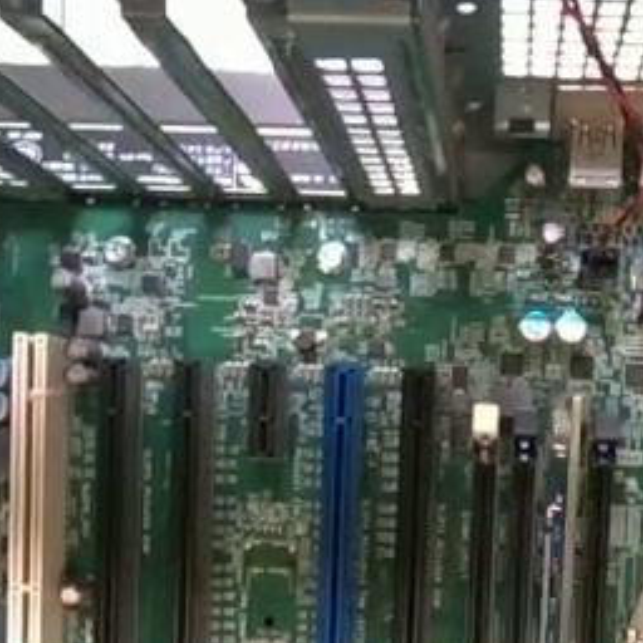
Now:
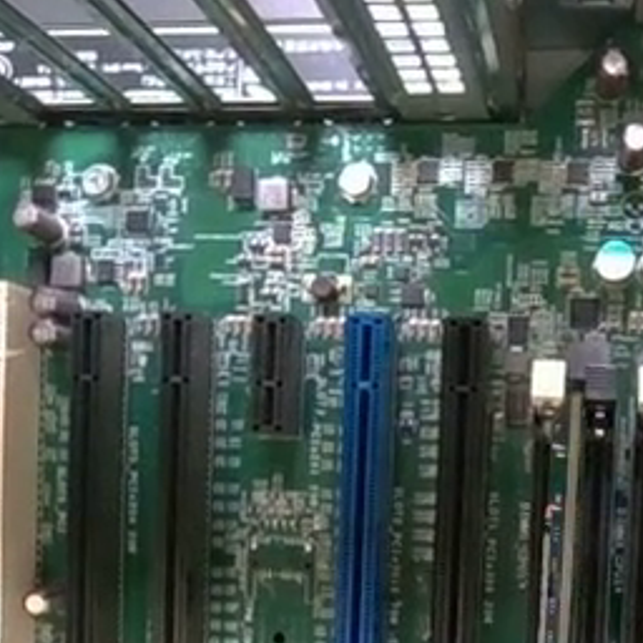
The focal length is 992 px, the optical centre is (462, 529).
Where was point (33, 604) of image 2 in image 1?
[67, 595]
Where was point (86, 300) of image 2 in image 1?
[107, 346]
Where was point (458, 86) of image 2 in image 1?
[414, 189]
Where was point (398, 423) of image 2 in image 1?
[364, 448]
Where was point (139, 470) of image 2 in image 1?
[152, 486]
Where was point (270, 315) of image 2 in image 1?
[262, 363]
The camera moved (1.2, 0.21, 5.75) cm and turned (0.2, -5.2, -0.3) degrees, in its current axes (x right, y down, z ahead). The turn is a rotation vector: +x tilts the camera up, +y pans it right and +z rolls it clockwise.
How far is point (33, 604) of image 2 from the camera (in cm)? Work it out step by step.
In image 1: (67, 595)
Lens distortion: small
Corrected for the turn = (67, 595) rotated by (-0.2, 5.2, 0.3) degrees = (168, 595)
Shift in x = 168 - 33 = 135 px
Pixels from centre = 168 - 462 = -294 px
Depth = (focal length * move right - pixels from centre * move ahead) / shift = (992 * 1.2 - (-294) * 5.75) / 135 = (1190.4 - (-1690.5)) / 135 = 2880.9 / 135 = 21.3 cm
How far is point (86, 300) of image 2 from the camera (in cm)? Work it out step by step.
In image 1: (107, 346)
Lens distortion: small
Corrected for the turn = (107, 346) rotated by (-0.2, 5.2, 0.3) degrees = (207, 353)
Shift in x = 207 - 86 = 121 px
Pixels from centre = 207 - 462 = -255 px
Depth = (focal length * move right - pixels from centre * move ahead) / shift = (992 * 1.2 - (-255) * 5.75) / 121 = (1190.4 - (-1466.25)) / 121 = 2656.65 / 121 = 22.0 cm
